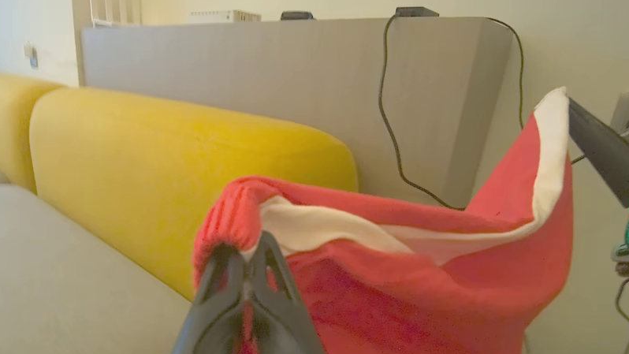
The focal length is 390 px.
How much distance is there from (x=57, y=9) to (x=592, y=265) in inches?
81.18

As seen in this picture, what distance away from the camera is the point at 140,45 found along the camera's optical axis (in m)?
1.279

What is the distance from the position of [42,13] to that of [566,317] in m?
2.251

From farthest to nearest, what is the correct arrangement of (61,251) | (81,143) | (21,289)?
1. (81,143)
2. (61,251)
3. (21,289)

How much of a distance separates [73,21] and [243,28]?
100.5cm

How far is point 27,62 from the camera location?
1.871 meters

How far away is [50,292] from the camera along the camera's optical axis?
0.641 meters

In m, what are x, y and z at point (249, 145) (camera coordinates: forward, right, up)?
(0.691, -0.116, 0.057)

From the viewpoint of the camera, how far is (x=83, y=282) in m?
0.696

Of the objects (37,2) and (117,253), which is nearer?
(117,253)

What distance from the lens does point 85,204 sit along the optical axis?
3.352 feet

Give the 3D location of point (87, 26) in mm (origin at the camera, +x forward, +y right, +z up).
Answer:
(1551, -964, 653)

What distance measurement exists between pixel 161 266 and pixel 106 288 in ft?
0.488

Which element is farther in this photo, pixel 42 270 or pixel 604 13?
pixel 604 13

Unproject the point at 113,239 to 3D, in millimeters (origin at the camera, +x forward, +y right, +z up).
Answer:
(945, -529, -164)

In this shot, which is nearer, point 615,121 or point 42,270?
point 42,270

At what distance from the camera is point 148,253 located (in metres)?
0.849

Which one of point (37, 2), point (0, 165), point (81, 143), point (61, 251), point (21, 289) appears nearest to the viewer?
point (21, 289)

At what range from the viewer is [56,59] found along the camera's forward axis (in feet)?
5.458

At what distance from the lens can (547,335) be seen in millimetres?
957

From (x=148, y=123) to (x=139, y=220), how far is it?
23.0 cm

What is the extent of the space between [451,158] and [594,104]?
321 mm

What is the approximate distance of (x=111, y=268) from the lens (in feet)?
2.516
